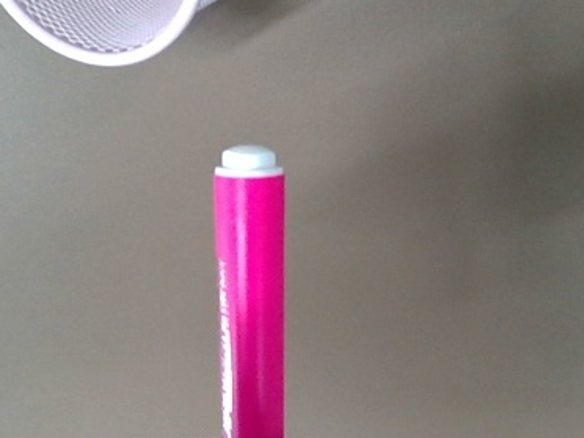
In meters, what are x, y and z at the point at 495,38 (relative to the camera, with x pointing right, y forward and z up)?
(0.088, 0.265, 0.078)

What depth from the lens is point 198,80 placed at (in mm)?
314

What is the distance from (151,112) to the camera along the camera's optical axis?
33.2cm

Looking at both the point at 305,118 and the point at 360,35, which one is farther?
the point at 305,118

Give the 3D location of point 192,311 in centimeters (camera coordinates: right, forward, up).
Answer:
(-6.6, 39.9, -6.1)

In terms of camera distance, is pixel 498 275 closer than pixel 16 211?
Yes

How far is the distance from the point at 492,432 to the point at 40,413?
369mm

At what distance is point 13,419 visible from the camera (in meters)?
0.530

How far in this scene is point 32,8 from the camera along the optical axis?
0.215 metres

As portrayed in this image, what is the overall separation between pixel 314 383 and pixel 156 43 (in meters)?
0.264

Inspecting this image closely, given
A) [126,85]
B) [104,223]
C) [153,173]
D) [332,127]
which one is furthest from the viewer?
[104,223]

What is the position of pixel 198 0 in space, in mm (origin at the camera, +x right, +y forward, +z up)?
(-31, 205, 72)

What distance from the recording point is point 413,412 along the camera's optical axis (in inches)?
15.32

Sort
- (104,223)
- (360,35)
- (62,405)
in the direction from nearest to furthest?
(360,35) < (104,223) < (62,405)

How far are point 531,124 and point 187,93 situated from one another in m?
0.170

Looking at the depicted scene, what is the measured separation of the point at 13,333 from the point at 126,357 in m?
0.098

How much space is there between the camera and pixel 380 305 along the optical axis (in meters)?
0.353

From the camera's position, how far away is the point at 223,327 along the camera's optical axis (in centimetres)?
13.5

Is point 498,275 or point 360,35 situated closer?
point 360,35

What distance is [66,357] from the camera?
1.516 ft

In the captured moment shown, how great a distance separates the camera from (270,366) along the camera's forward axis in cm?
13.4

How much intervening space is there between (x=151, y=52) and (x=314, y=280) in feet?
0.609

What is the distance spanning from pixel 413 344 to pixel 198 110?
18.4 cm
